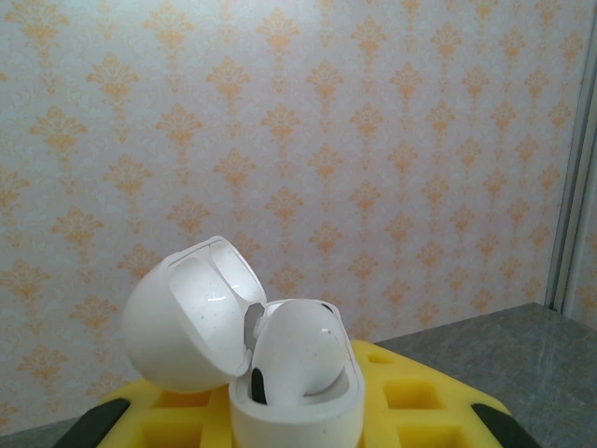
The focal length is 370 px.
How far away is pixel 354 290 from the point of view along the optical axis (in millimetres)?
654

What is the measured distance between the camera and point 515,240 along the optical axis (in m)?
0.76

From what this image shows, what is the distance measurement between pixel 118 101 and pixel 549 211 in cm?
83.8

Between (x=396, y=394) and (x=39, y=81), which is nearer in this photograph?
(x=396, y=394)

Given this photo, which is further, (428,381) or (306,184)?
(306,184)

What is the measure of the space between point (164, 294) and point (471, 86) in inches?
27.96

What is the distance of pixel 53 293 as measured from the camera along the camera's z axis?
0.49 metres

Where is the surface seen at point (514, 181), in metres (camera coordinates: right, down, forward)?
(0.435, -0.085, 0.718)

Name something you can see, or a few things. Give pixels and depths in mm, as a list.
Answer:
- white charging case (297, 414): 52 mm

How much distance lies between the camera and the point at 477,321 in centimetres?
75.2

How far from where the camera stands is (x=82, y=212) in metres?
0.48

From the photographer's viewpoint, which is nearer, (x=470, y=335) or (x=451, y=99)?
(x=451, y=99)

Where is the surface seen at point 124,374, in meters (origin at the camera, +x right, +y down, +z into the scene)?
(-0.255, 0.225, 0.548)

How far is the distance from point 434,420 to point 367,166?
567 mm

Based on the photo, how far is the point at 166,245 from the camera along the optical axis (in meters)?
0.53

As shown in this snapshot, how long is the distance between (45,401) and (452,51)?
824 mm

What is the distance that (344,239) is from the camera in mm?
622

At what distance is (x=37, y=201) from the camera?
0.46 m
